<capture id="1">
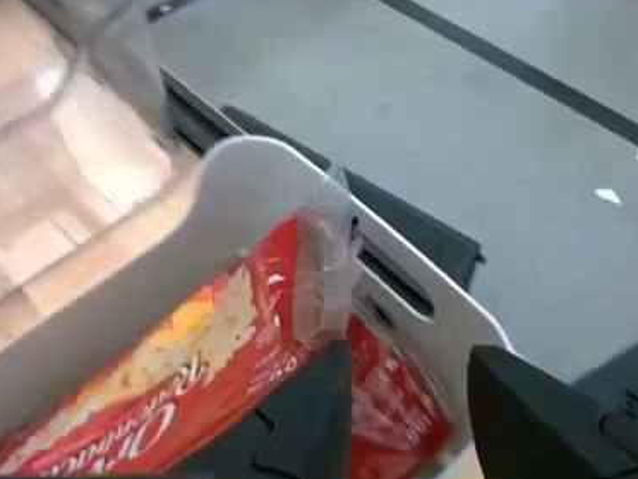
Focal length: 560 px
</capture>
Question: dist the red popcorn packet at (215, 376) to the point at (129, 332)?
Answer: 2.2 in

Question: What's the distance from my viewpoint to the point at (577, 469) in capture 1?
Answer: 2.4 in

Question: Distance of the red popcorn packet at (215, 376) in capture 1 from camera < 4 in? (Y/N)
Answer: N

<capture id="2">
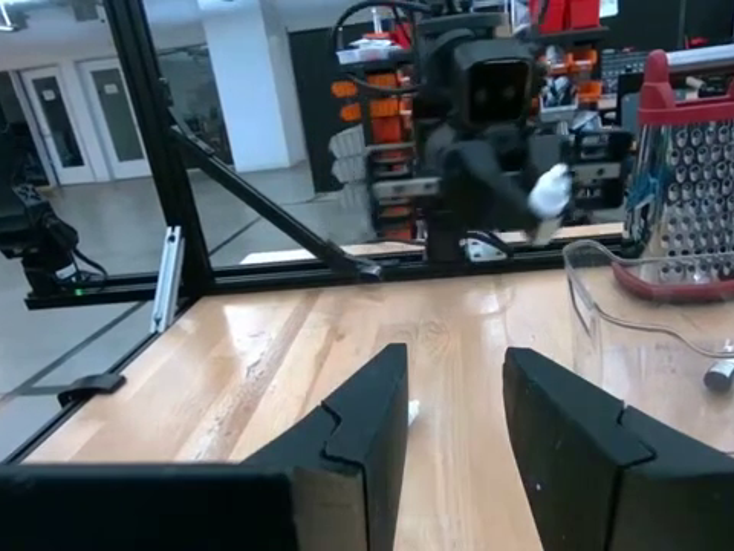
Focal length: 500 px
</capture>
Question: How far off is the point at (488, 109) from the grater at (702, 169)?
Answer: 11.7 in

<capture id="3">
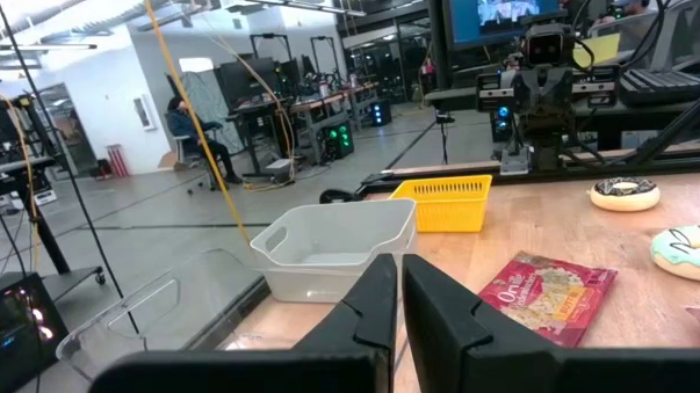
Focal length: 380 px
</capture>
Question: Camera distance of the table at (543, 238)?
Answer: 19.2 in

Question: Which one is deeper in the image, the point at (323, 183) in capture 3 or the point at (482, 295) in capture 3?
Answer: The point at (323, 183) in capture 3

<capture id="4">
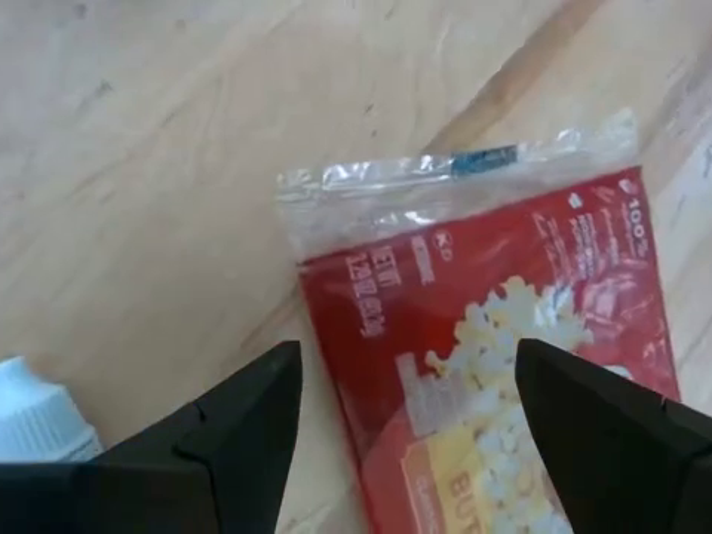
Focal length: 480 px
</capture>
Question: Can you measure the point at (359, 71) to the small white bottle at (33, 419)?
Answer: 4.1 in

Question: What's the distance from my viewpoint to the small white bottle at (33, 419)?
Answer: 3.6 in

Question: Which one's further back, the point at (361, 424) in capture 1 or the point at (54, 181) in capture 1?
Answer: The point at (54, 181) in capture 1

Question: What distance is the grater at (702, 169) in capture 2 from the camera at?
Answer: 18.8 in

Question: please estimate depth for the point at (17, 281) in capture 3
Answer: 76.3 in

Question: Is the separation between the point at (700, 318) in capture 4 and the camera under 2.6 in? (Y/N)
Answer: N

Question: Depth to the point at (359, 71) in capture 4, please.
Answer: 4.7 in

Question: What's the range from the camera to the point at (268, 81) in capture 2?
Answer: 194.2 in

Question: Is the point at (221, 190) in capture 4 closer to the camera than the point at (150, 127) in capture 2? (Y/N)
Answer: Y

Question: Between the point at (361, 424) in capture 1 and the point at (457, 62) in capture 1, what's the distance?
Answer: 61.4 in

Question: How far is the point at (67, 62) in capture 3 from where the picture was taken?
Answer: 209.2 in

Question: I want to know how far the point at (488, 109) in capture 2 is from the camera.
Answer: 13.1 in

